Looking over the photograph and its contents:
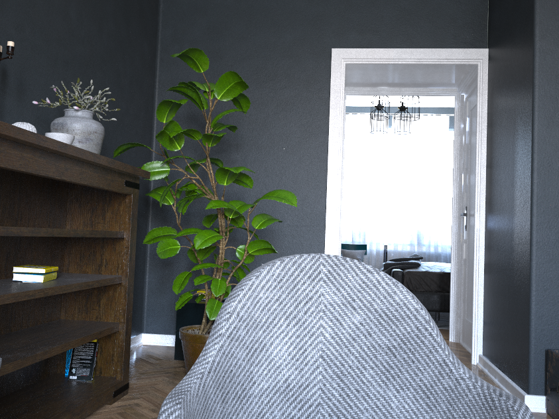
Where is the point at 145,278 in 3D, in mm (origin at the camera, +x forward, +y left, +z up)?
(4508, 1024, -524)

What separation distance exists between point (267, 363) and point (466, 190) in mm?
4188

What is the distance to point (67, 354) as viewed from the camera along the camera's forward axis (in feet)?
9.96

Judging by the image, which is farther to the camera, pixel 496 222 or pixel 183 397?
pixel 496 222

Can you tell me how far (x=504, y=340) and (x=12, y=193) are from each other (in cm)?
286

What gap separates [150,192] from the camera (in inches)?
146

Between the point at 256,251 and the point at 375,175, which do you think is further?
the point at 375,175

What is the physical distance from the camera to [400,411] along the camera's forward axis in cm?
121

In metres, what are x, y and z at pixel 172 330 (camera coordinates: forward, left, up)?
(4.47, 0.81, -0.92)

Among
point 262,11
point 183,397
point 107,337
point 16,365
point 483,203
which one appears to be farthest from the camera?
point 262,11

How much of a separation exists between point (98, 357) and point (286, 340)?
2144mm

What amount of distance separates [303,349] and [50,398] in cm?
184

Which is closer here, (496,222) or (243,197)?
(496,222)

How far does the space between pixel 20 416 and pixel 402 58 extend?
3380mm

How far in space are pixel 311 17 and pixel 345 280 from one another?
141 inches

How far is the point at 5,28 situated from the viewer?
2.62 m

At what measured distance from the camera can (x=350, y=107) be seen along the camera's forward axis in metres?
9.19

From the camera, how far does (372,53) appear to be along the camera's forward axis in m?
4.35

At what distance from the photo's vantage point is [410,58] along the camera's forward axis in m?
4.32

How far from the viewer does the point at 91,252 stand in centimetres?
312

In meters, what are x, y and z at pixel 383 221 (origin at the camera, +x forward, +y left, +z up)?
(8.82, -1.56, -0.18)

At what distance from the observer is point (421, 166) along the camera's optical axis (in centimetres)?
876

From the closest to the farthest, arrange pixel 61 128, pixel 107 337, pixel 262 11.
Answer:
pixel 61 128 → pixel 107 337 → pixel 262 11
